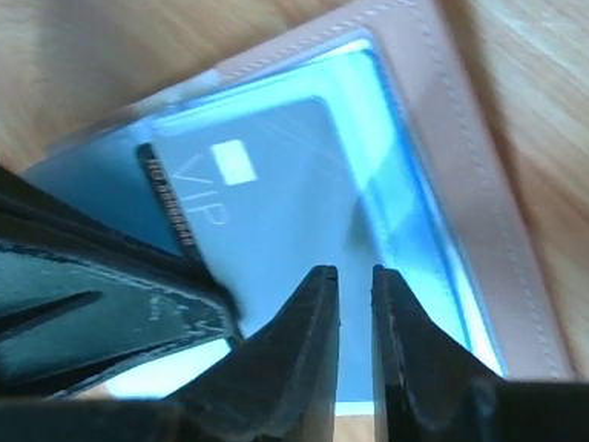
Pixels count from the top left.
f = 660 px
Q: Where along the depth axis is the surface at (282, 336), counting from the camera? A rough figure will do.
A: I'd say 4 in.
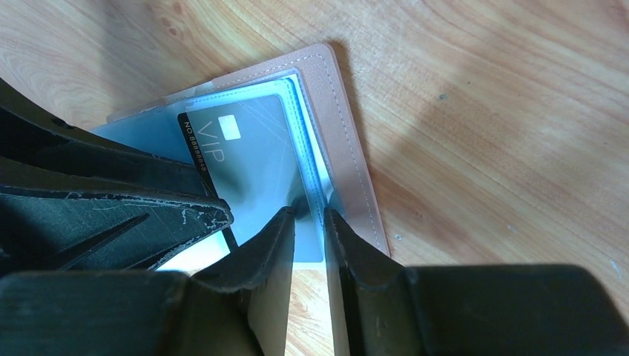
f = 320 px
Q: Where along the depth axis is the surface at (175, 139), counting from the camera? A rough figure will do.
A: I'd say 6 in.
